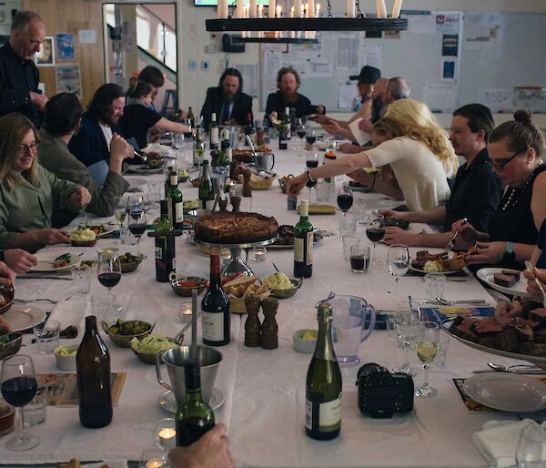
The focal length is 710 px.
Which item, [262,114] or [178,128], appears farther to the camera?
[262,114]

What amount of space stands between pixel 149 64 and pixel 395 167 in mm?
6624

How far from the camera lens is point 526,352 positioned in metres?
1.63

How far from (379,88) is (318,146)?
3.04ft

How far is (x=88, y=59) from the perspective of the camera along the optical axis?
8.03m

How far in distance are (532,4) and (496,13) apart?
392mm

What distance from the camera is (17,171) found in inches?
121

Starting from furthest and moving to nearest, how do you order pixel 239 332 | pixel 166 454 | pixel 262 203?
pixel 262 203 → pixel 239 332 → pixel 166 454

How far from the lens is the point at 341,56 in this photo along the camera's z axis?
795 centimetres

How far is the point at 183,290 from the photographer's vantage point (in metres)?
2.25

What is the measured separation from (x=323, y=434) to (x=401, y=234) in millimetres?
1601

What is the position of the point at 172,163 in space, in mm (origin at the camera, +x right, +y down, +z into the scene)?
(-648, -455, 4562)

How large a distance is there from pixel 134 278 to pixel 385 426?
1.23 metres

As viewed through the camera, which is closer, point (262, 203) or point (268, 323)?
point (268, 323)

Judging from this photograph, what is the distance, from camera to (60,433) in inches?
57.4

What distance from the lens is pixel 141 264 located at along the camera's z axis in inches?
104

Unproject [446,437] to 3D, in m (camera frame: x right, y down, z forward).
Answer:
(0.36, 0.42, 1.47)

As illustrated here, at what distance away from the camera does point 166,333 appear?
6.50ft

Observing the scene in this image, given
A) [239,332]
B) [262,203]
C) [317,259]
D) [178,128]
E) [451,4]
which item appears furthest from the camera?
[451,4]

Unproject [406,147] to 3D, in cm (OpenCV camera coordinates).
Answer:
(68, -44, 362)

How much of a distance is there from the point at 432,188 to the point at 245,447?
8.46 feet

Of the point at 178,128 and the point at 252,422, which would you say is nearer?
the point at 252,422

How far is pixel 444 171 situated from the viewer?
152 inches
